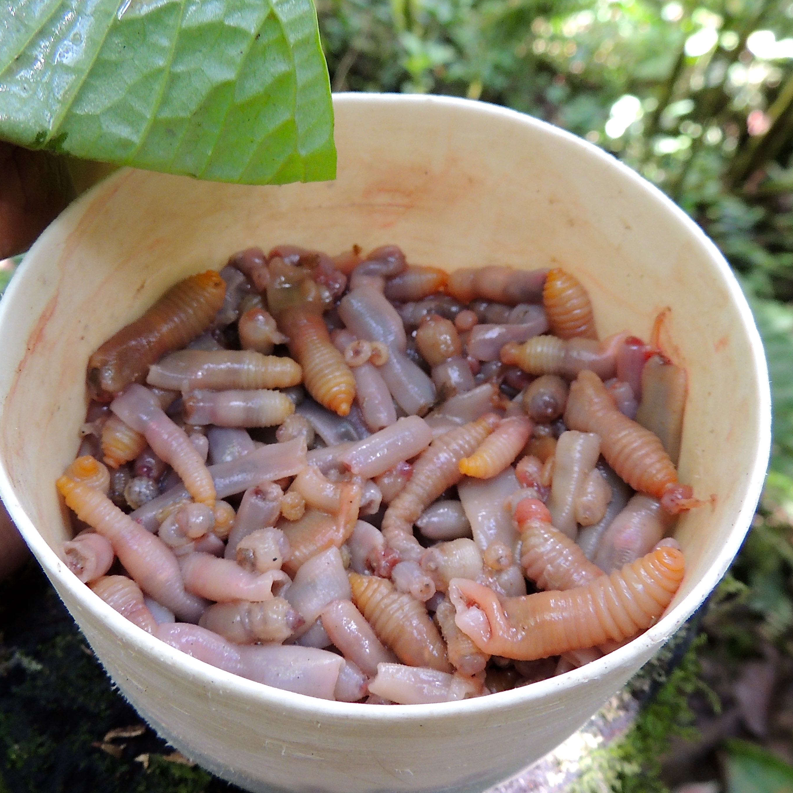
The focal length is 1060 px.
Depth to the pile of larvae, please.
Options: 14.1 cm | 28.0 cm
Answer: 14.1 cm
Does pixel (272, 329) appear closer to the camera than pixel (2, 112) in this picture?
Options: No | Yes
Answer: No
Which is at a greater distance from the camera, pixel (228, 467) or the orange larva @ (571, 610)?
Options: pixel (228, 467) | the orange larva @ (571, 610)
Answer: pixel (228, 467)
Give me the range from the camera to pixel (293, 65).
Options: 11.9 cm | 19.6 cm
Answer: 11.9 cm
